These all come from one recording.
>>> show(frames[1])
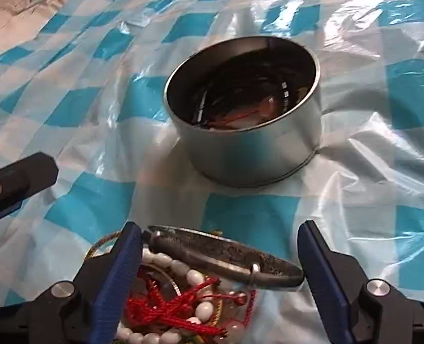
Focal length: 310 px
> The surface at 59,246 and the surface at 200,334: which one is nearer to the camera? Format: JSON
{"answer": "surface at 200,334"}
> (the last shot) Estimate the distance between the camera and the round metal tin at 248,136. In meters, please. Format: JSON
{"answer_m": 0.158}
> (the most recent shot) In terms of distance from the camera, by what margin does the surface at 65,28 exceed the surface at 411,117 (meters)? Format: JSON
{"answer_m": 0.278}
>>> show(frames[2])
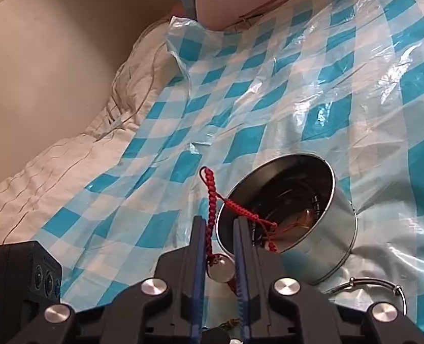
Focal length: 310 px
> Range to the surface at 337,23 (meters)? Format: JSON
{"answer_m": 0.486}
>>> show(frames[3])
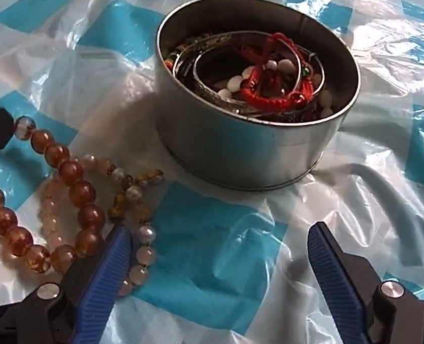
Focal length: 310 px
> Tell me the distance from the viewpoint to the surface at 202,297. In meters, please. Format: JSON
{"answer_m": 0.110}
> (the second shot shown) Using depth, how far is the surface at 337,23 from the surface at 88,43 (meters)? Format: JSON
{"answer_m": 0.853}
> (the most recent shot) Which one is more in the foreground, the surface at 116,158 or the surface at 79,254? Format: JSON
{"answer": "surface at 79,254"}
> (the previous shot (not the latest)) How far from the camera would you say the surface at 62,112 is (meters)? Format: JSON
{"answer_m": 0.879}
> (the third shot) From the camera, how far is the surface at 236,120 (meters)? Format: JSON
{"answer_m": 0.109}
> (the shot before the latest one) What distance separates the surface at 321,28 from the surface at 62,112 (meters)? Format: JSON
{"answer_m": 0.767}
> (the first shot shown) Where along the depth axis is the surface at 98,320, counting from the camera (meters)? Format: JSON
{"answer_m": 0.072}
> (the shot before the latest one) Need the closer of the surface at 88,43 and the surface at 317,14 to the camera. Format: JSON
{"answer": "surface at 317,14"}
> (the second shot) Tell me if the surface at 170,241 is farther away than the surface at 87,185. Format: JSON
{"answer": false}
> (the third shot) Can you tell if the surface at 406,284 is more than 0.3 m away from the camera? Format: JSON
{"answer": false}
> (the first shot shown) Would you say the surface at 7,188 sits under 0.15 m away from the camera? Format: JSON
{"answer": true}
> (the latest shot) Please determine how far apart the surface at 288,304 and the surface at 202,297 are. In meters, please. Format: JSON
{"answer_m": 0.033}
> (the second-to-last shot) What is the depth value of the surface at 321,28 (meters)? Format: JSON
{"answer_m": 0.516}
